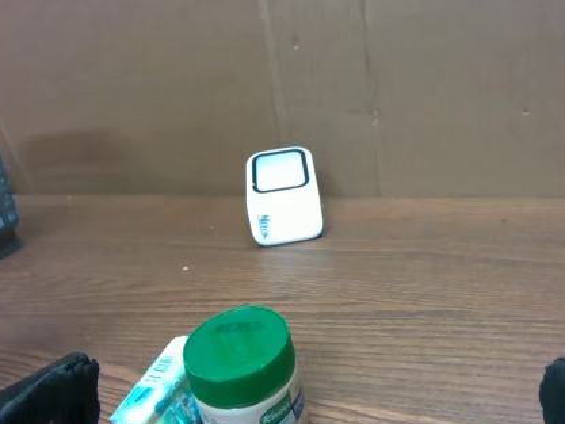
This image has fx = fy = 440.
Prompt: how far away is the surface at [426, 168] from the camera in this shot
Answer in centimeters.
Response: It's 59.8 cm away.

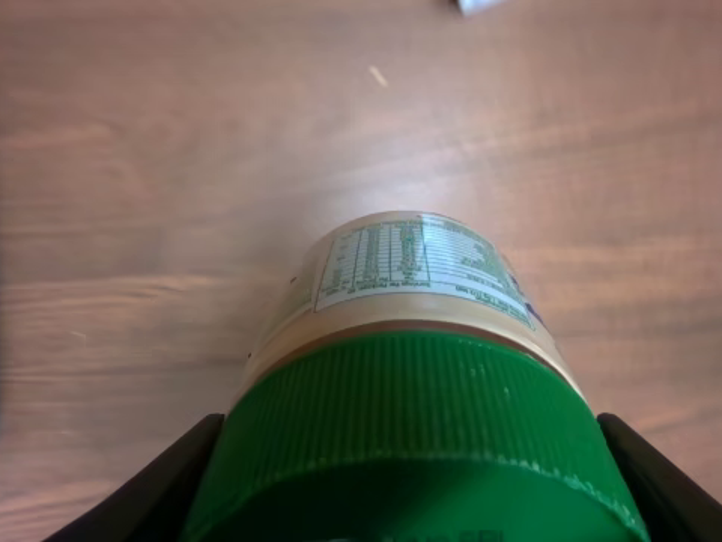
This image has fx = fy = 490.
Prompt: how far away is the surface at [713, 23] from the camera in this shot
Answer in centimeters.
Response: It's 42.5 cm away.

